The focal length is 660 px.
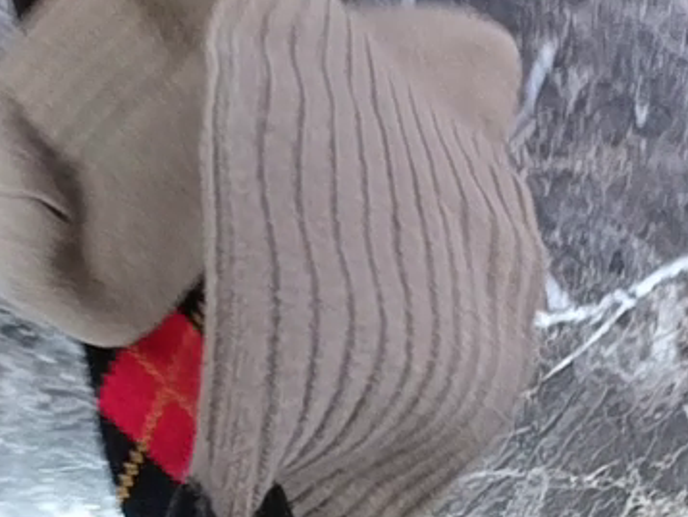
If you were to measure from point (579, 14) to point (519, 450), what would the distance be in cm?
15.2

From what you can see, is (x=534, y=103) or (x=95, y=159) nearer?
(x=95, y=159)

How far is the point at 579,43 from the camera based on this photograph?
0.217 meters

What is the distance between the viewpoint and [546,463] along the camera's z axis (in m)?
0.219

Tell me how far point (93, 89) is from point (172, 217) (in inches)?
1.52

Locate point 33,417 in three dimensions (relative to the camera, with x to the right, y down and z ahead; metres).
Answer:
(-0.085, 0.044, 0.164)

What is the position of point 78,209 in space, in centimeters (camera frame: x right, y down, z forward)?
(-6.6, -1.3, 15.6)

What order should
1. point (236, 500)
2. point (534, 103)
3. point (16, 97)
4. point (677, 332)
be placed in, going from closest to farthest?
point (236, 500)
point (16, 97)
point (534, 103)
point (677, 332)

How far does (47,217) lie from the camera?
0.494 feet

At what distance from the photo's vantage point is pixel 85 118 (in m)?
0.155

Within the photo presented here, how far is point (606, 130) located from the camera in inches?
8.71

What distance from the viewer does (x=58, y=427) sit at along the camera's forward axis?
0.545 ft

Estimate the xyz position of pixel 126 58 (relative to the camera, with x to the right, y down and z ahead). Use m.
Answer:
(-0.053, -0.050, 0.153)

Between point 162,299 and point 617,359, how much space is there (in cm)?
16.2

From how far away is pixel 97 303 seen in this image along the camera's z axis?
15.7cm

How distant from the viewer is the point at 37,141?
15.2 centimetres

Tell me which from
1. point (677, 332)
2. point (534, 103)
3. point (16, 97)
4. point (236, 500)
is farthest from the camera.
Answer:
point (677, 332)

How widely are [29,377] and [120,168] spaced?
6.3 centimetres

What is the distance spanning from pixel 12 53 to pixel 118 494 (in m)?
0.118

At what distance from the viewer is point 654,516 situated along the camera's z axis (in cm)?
24.1

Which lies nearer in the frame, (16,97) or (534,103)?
(16,97)

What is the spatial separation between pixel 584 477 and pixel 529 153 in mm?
117

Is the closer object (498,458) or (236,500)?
(236,500)
